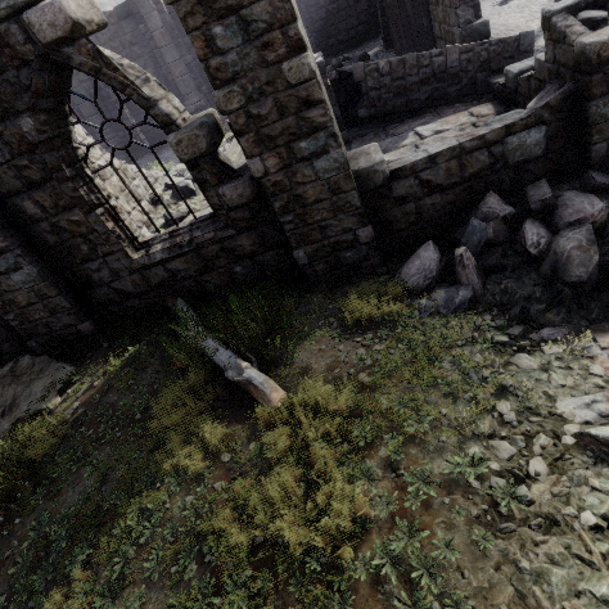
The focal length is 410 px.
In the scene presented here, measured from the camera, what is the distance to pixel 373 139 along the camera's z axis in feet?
33.2

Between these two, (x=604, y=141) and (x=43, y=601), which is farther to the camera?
(x=604, y=141)

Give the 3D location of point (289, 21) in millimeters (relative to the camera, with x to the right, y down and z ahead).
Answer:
(-170, -3422, 4732)

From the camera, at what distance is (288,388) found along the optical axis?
540 centimetres

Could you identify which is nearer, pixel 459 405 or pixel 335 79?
pixel 459 405

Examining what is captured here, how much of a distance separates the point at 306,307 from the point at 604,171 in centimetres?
504

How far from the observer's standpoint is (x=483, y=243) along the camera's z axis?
590 cm

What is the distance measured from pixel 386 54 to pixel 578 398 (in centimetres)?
1710

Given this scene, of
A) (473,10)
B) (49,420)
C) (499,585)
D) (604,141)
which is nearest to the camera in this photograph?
(499,585)

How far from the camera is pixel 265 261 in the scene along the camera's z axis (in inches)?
287

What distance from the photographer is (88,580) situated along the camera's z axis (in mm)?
4400

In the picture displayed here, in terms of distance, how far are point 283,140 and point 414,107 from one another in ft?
20.9

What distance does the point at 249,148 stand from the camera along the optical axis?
5707mm

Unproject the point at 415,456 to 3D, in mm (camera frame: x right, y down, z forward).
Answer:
(1130, 1513, 4213)

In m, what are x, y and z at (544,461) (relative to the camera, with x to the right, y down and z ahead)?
(2.22, 1.44, 3.82)

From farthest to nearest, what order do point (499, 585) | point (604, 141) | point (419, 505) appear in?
point (604, 141), point (419, 505), point (499, 585)

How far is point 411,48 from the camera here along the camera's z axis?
1431cm

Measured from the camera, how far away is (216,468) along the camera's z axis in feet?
15.7

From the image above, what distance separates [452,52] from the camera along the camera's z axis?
956cm

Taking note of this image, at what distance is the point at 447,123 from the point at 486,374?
680cm

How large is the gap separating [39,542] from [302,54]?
646 centimetres

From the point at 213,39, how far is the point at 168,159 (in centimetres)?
1259

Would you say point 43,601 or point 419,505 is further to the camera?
point 43,601
